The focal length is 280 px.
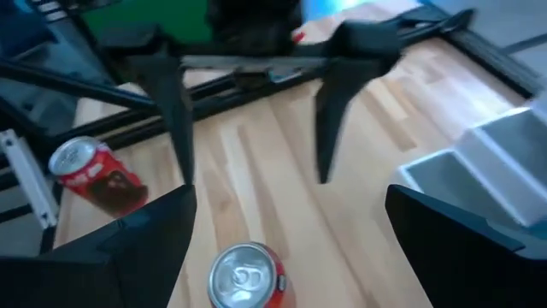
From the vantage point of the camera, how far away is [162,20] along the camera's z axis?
49.68 inches

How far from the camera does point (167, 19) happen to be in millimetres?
1261

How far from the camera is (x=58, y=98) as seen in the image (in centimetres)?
189.1

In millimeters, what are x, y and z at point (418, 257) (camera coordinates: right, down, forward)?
(47, 33, 89)

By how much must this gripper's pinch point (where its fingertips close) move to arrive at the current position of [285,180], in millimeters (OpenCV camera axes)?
(8, 21, 290)

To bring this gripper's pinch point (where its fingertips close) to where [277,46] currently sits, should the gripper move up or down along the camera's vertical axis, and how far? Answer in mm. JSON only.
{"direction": "up", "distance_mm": 86}

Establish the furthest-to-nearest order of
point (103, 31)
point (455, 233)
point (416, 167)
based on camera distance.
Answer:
point (416, 167)
point (103, 31)
point (455, 233)

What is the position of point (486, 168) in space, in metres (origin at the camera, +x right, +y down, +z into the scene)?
(0.236, 0.018, 0.304)

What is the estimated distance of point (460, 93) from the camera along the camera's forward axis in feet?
1.435

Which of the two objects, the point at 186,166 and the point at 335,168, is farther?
the point at 335,168

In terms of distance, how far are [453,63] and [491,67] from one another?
0.180 ft

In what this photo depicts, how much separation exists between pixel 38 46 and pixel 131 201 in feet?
5.783

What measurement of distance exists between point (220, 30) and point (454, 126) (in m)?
0.380

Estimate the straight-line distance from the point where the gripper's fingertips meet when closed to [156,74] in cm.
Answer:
11.2

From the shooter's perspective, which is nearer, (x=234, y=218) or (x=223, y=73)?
(x=234, y=218)

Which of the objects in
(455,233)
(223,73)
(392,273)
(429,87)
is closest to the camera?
(455,233)

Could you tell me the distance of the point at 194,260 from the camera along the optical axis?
352mm

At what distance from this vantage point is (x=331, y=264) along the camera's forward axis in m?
0.323

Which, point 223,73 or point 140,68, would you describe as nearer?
point 140,68

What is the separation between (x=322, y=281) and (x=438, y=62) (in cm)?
41.8

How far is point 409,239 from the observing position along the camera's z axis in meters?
0.093

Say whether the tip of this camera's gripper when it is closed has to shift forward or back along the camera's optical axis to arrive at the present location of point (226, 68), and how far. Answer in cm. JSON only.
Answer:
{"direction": "forward", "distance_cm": 7.8}

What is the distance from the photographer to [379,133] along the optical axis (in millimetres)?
419

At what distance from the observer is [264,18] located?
6.69 inches

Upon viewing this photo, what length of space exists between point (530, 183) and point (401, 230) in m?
0.264

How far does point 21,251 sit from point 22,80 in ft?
0.793

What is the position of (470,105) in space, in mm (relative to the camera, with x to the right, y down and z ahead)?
(302, -71, 421)
